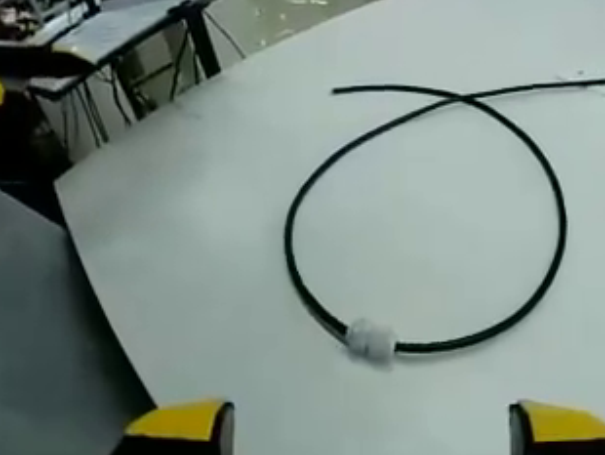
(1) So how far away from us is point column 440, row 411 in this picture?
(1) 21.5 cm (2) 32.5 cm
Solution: (1)
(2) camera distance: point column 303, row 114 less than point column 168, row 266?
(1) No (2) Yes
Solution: (1)
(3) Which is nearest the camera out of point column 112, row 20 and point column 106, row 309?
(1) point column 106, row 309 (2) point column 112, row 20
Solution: (1)
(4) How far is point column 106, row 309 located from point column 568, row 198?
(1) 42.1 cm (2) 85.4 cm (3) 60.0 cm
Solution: (1)
